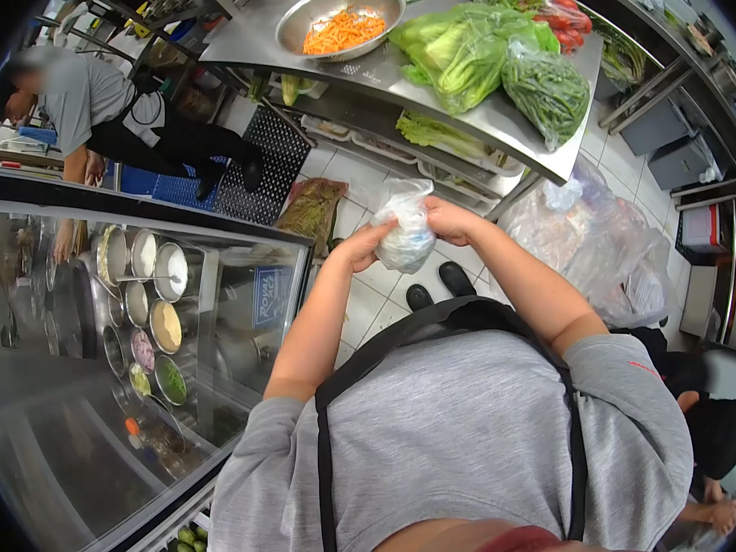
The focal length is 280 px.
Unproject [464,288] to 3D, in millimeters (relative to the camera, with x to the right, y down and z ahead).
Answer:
(421, 54, 1188)

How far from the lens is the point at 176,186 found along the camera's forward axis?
5.221 feet

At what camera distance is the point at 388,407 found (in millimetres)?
197

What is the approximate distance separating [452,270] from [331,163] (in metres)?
0.797

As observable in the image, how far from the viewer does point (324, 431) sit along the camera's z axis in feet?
0.613

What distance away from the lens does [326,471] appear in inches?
6.18

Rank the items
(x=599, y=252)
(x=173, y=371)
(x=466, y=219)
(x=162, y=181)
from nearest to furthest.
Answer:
(x=466, y=219)
(x=173, y=371)
(x=599, y=252)
(x=162, y=181)

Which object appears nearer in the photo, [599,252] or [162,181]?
[599,252]

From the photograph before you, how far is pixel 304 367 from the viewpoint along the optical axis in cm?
34.0

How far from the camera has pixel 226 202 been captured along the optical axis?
1.491 metres

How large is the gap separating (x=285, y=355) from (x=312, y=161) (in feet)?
4.119

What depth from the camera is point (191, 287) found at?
52.1 cm

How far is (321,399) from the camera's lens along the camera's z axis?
0.218 meters

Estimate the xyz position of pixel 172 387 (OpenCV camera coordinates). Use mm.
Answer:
(-500, 279, 548)

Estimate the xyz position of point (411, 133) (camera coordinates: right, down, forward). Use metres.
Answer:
(0.103, -0.351, 0.626)

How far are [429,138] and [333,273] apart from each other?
0.439 m

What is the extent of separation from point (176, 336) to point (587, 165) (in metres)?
1.442

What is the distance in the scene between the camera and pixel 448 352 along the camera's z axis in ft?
0.686

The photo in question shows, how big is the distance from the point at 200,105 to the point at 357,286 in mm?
1359

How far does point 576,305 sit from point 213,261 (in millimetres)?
629

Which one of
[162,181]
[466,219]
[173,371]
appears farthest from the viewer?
[162,181]

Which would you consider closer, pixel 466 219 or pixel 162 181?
pixel 466 219
